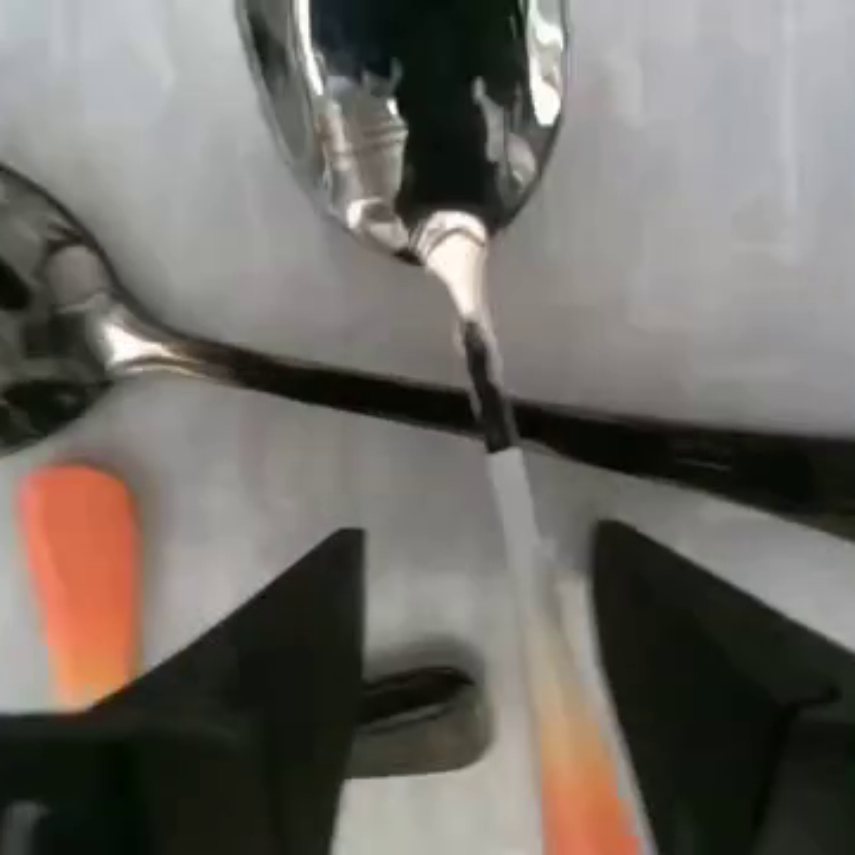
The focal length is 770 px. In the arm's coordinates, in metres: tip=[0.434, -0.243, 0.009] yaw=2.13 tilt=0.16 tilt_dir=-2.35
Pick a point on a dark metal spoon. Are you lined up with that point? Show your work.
Dark metal spoon: pixel (345, 383)
Where the gripper would land: (468, 551)
Offset right in the image ≈ -0.017 m
Offset up in the image ≈ 0.025 m
Image right, in the arm's axes = (cos(yaw), sin(yaw)) = (cos(2.13), sin(2.13)) = (-0.531, 0.848)
Image up, in the arm's axes = (-sin(yaw), cos(yaw)) = (-0.848, -0.531)
Move = offset right * image right + offset up * image up = -0.017 * (-0.531, 0.848) + 0.025 * (-0.848, -0.531) = (-0.012, -0.028) m
Goal = tip + move = (0.434, -0.243) + (-0.012, -0.028) = (0.422, -0.271) m
Length of the move = sqrt((-0.012)^2 + (-0.028)^2) = 0.030 m
Lined up (within 0.02 m)? 0.030 >= 0.02, so no
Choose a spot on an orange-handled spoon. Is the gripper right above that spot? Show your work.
Orange-handled spoon: pixel (514, 509)
Where the gripper would land: (468, 551)
Offset right in the image ≈ 0.006 m
Offset up in the image ≈ 0.008 m
Image right, in the arm's axes = (cos(yaw), sin(yaw)) = (cos(2.13), sin(2.13)) = (-0.531, 0.848)
Image up, in the arm's axes = (-sin(yaw), cos(yaw)) = (-0.848, -0.531)
Move = offset right * image right + offset up * image up = 0.006 * (-0.531, 0.848) + 0.008 * (-0.848, -0.531) = (-0.010, 0.001) m
Goal = tip + move = (0.434, -0.243) + (-0.010, 0.001) = (0.424, -0.242) m
Length of the move = sqrt((-0.010)^2 + 0.001^2) = 0.010 m
Lined up (within 0.02 m)? 0.010 < 0.02, so yes
